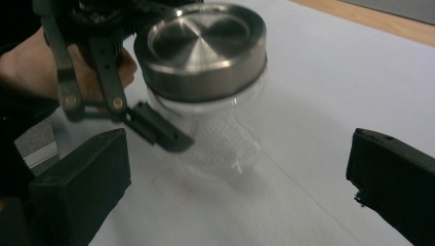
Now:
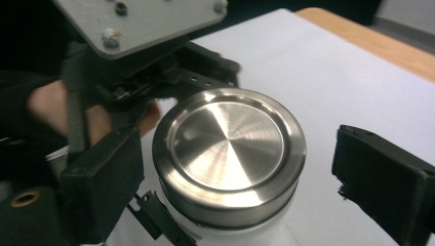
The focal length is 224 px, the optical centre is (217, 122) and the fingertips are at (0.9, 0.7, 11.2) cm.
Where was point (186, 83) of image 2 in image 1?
[155, 13]
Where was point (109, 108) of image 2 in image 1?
[87, 36]
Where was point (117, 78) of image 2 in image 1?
[90, 3]
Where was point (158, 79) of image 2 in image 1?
[129, 5]
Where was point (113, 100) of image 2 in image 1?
[91, 24]
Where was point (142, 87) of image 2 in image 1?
[115, 13]
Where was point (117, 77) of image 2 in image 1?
[89, 3]
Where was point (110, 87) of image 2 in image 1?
[84, 12]
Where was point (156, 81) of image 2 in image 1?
[128, 7]
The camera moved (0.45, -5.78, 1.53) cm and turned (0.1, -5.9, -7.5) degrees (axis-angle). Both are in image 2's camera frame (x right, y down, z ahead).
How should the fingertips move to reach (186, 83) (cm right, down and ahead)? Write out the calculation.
Same point in image 1: (155, 13)
Lens distortion: small
With the camera's turn undone = (155, 13) rotated by (-0.1, 5.9, 7.5) degrees = (193, 10)
Parallax in y = 10 - 83 = -73 px
Pixels from centre = 10 - 122 = -112 px
Depth = (focal length * move down - pixels from centre * move ahead) / parallax = (224 * (-5.78) - (-112) * 1.53) / (-73) = (-1294.72 - (-171.36)) / (-73) = -1123.36 / (-73) = 15.4 cm
Right of the camera = (x - centre x) * depth / focal length = (186 - 217) * 15.4 / 224 = -2.1 cm
Down from the camera = (y - centre y) * depth / focal length = (83 - 122) * 15.4 / 224 = -2.7 cm
Offset = (right, down, depth) - fingertips = (-2.1, -2.7, 15.4) - (0.9, 0.7, 11.2) = (-3.0, -3.4, 4.2) cm
If I closed now, would that point be between the fingertips? no
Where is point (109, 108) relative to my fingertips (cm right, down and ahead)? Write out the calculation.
Same point in image 1: (87, 36)
Lens distortion: small
With the camera's turn undone = (87, 36) rotated by (-0.1, 5.9, 7.5) degrees = (128, 27)
Parallax in y = 27 - 108 = -81 px
Pixels from centre = 27 - 122 = -95 px
Depth = (focal length * move down - pixels from centre * move ahead) / parallax = (224 * (-5.78) - (-95) * 1.53) / (-81) = (-1294.72 - (-145.35)) / (-81) = -1149.37 / (-81) = 14.2 cm
Right of the camera = (x - centre x) * depth / focal length = (109 - 217) * 14.2 / 224 = -6.8 cm
Down from the camera = (y - centre y) * depth / focal length = (108 - 122) * 14.2 / 224 = -0.9 cm
Offset = (right, down, depth) - fingertips = (-6.8, -0.9, 14.2) - (0.9, 0.7, 11.2) = (-7.7, -1.6, 3.0) cm
If I closed now, would that point be between the fingertips? no
